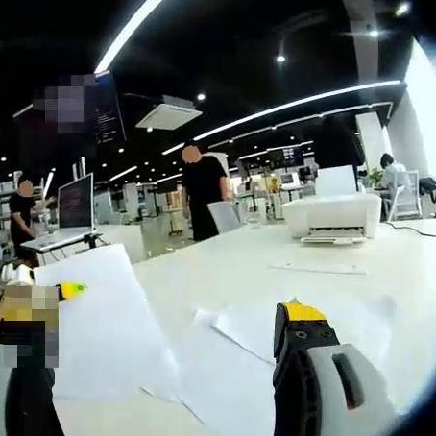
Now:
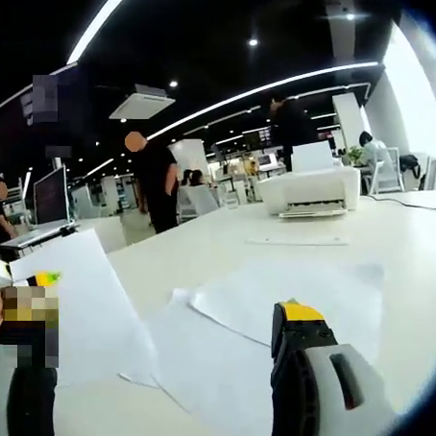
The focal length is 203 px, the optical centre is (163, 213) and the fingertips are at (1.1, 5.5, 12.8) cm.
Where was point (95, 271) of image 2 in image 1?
[121, 284]
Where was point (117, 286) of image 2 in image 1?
[142, 300]
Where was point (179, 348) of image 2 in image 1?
[201, 367]
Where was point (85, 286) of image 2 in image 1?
[111, 300]
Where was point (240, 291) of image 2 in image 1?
[261, 315]
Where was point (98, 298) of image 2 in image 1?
[124, 312]
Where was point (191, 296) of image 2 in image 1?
[214, 317]
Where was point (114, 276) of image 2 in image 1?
[140, 290]
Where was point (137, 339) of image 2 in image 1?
[161, 355]
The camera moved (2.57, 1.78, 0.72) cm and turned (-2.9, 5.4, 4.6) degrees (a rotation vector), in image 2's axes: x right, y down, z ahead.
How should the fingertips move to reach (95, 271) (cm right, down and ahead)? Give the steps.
Match in image 1: (121, 284)
Lens distortion: too large to triangulate
Depth by eye ≈ 34.2 cm
Right of the camera ≈ -12.4 cm
Down from the camera ≈ 10.4 cm
Offset = (right, down, depth) - fingertips = (-12.4, 10.4, 34.2) - (1.1, 5.5, 12.8) = (-13.5, 4.9, 21.4) cm
Between the fingers? no
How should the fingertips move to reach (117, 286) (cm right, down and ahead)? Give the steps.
Match in image 1: (142, 300)
Lens distortion: too large to triangulate
Depth by eye ≈ 32.9 cm
Right of the camera ≈ -8.0 cm
Down from the camera ≈ 12.6 cm
Offset = (right, down, depth) - fingertips = (-8.0, 12.6, 32.9) - (1.1, 5.5, 12.8) = (-9.1, 7.1, 20.1) cm
Between the fingers? no
